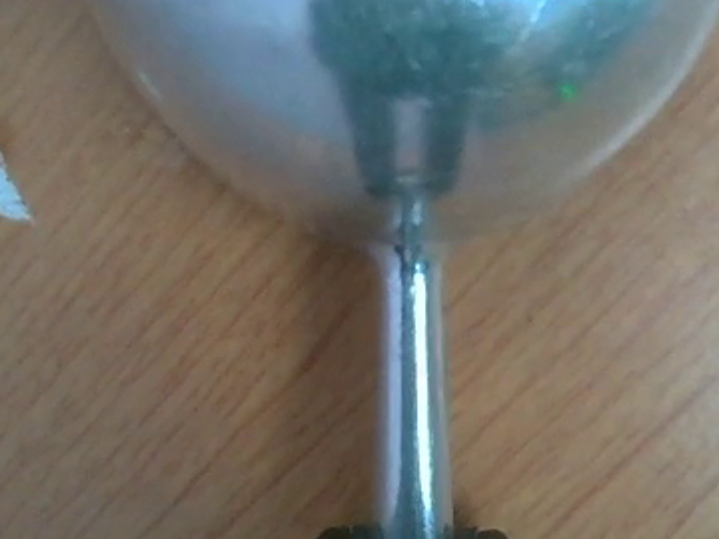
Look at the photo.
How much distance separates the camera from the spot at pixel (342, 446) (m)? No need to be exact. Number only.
0.09
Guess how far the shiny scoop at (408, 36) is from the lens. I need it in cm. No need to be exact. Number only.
6
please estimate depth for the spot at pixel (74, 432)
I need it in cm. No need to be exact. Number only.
9
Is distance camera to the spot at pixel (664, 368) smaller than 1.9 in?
no
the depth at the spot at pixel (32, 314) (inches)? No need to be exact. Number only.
4
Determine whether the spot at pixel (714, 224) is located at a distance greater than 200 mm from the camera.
no
